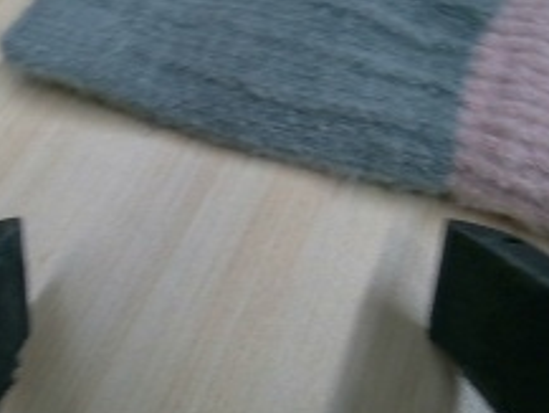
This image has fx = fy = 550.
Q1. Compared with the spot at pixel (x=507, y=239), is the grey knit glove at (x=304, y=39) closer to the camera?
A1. no

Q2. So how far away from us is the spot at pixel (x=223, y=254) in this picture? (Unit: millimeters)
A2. 109 millimeters

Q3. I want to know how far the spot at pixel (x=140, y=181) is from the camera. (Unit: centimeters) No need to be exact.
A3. 11 centimeters

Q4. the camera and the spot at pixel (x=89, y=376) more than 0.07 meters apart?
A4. yes

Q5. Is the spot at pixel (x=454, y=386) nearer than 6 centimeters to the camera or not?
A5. no

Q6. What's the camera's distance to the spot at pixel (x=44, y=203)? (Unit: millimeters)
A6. 108 millimeters

